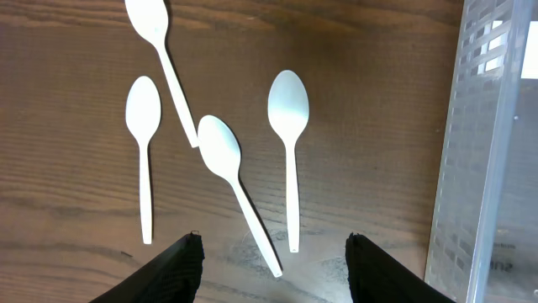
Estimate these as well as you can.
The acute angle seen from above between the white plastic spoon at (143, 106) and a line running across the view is 89 deg.
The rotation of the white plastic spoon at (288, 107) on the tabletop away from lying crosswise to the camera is 89 deg.
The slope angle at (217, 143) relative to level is 2 deg.
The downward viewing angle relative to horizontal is 81 deg.
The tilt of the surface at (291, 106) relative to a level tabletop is 3 deg.
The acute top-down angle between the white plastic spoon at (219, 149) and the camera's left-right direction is 63 deg.
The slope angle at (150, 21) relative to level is 1 deg.
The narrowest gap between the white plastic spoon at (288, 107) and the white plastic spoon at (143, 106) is 4 inches.
